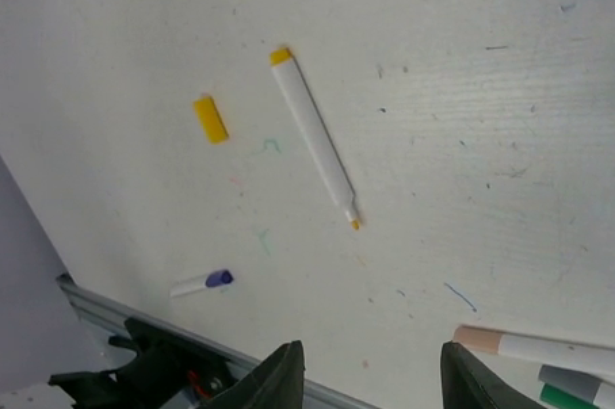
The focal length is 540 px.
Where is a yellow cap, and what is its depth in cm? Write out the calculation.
Position in the image: (205, 106)
Edge pixels: (200, 98), (219, 141)
Size in the image = √((219 - 200)² + (141 - 98)²) = 47 px
True size ≈ 3.1 cm
Distance from the camera = focal length · true size / size in the image = 540 · 3.1 / 47 = 35.6 cm
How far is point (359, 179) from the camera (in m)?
0.311
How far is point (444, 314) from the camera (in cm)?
32.8
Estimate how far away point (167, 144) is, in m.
0.420
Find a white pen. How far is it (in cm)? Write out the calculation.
Position in the image: (286, 71)
Edge pixels: (276, 50), (358, 227)
Size in the image = √((358 - 276)² + (227 - 50)²) = 195 px
True size ≈ 11.2 cm
Distance from the camera = focal length · true size / size in the image = 540 · 11.2 / 195 = 31.0 cm
